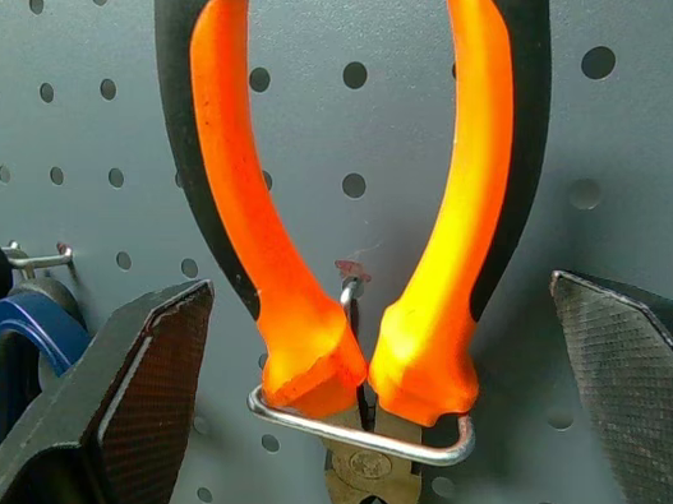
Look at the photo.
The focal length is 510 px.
What distance separates point [631, 167] from the pliers at [431, 317]? ~6.0 centimetres
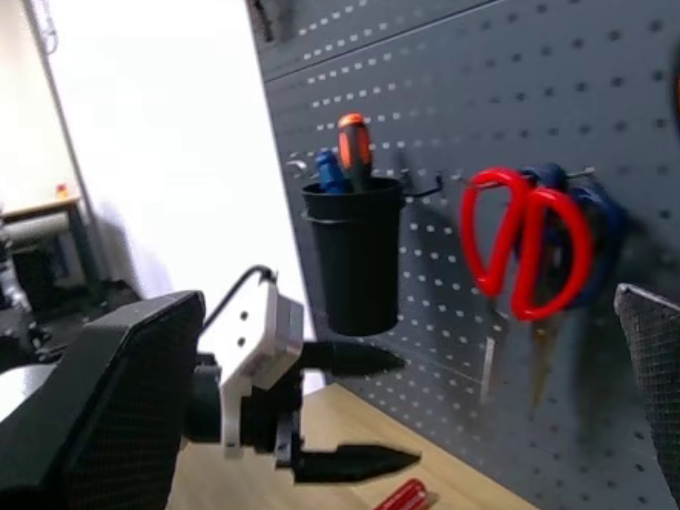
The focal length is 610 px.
What distance separates point [430, 367] from point [559, 85]? ~30.3 centimetres
